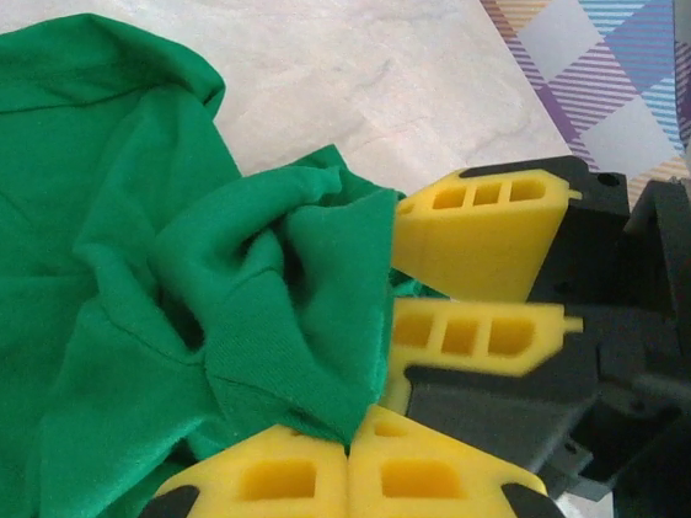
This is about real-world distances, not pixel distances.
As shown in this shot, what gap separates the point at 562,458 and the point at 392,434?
0.188 feet

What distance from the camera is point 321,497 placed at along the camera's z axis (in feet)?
0.200

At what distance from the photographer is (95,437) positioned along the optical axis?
0.538 ft

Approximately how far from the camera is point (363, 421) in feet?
0.268

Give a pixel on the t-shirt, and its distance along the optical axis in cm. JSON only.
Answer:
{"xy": [106, 261], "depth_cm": 19.5}

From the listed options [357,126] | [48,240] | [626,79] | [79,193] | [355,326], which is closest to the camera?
[355,326]

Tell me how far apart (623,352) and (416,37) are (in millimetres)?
498

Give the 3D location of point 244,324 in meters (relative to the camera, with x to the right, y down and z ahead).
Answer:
(-0.021, 0.013, 0.099)

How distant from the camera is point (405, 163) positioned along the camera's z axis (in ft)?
1.402

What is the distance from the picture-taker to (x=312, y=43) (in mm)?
429

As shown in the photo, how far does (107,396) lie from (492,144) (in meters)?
0.455

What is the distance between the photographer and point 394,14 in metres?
0.517

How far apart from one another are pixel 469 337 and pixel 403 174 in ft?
1.066

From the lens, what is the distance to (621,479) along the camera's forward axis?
0.371 ft

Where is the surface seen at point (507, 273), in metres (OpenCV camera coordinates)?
(0.052, 0.005, 0.156)

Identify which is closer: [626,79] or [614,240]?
[614,240]

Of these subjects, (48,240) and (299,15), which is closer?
(48,240)

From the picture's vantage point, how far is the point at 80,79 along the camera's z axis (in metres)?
0.284
